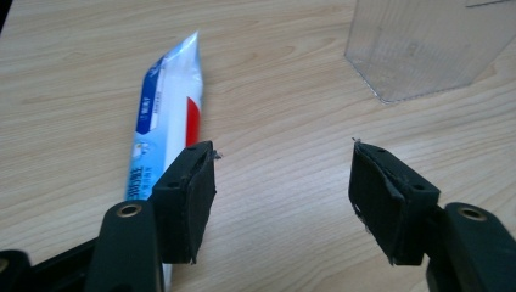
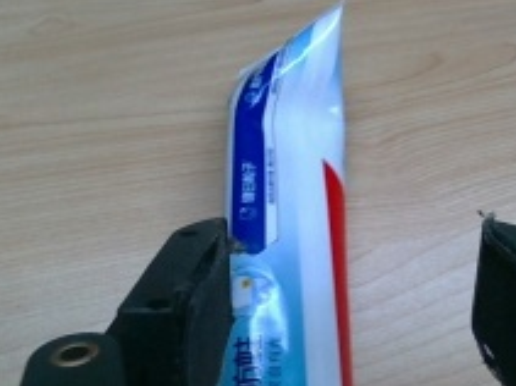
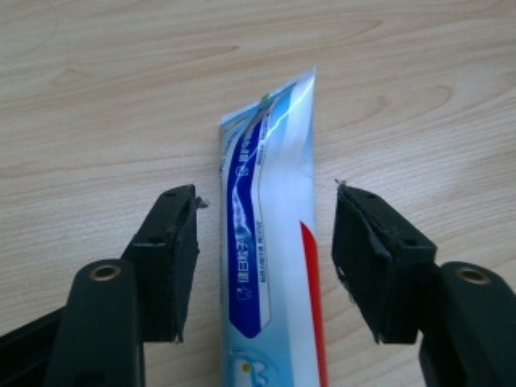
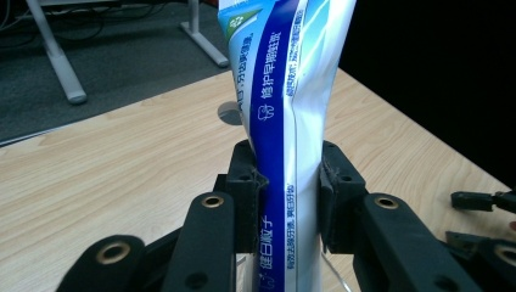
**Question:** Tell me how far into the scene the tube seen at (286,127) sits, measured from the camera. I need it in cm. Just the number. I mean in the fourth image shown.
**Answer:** 8.2

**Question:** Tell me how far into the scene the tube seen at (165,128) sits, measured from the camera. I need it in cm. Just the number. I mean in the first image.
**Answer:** 17.0

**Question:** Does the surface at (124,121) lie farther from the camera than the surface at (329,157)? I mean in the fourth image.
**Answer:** yes

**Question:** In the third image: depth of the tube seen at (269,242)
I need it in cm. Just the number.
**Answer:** 13.2

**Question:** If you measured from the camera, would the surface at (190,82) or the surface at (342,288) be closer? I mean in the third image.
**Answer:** surface at (342,288)

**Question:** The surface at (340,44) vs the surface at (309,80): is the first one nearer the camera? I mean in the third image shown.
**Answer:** no

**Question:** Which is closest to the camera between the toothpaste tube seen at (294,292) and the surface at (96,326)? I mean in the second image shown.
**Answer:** toothpaste tube seen at (294,292)

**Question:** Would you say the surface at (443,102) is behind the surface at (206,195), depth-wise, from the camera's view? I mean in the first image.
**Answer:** yes

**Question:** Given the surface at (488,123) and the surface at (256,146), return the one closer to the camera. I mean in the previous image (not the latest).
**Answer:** surface at (256,146)

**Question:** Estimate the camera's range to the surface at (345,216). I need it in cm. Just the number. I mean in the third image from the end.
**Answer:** 20.0

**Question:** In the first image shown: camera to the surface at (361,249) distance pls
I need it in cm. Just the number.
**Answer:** 16.1

